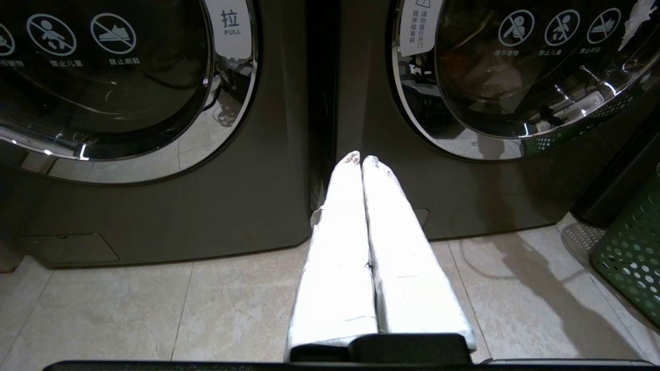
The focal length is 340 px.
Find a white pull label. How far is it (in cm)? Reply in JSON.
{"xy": [425, 22], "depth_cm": 49.9}
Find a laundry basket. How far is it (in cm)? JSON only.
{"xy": [624, 256], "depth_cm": 76.5}
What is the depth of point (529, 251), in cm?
90.2
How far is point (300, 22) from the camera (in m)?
0.51
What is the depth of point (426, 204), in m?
0.80
